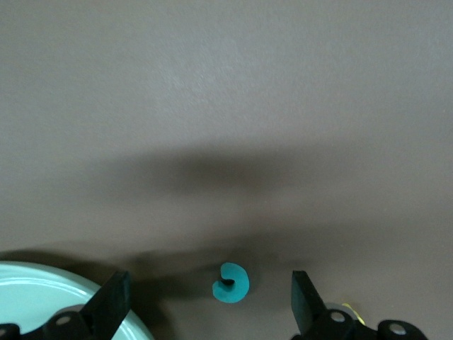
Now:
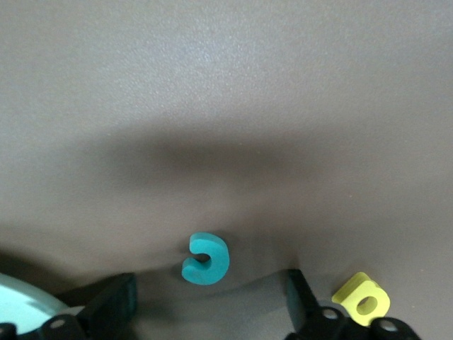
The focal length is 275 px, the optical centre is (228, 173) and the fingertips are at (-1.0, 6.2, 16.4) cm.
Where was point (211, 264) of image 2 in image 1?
[235, 286]
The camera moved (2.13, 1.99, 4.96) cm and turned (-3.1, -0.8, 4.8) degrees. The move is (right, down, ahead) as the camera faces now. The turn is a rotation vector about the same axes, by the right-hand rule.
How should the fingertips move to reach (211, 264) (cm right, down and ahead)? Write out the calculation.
Same point in image 1: (235, 286)
Lens distortion: small
With the camera's turn undone = (235, 286) rotated by (3.1, 0.8, -4.8) degrees = (247, 268)
Parallax in x = 247 − 211 = 36 px
Pixels from centre = 247 − 228 = 19 px
Depth = (focal length × move right − pixels from centre × move ahead) / parallax = (275 × 2.13 − 19 × 4.96) / 36 = (585.75 − 94.24) / 36 = 491.51 / 36 = 13.7 cm
Right of the camera = (x − centre x) × depth / focal length = (211 − 228) × 13.7 / 275 = -0.8 cm
Down from the camera = (y − centre y) × depth / focal length = (264 − 173) × 13.7 / 275 = 4.5 cm
Offset = (right, down, depth) − fingertips = (-0.8, 4.5, 13.7) − (-1.0, 6.2, 16.4) = (0.2, -1.7, -2.7) cm
Between the fingers? no
